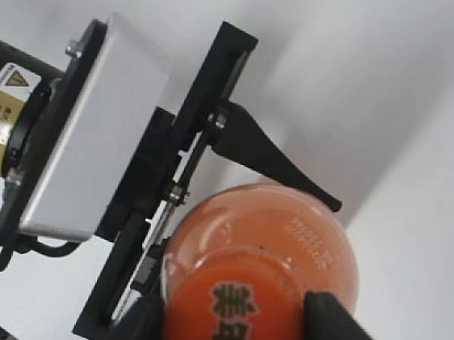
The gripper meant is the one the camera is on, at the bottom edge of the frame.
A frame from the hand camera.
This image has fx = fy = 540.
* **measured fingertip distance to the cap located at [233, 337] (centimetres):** 1.0
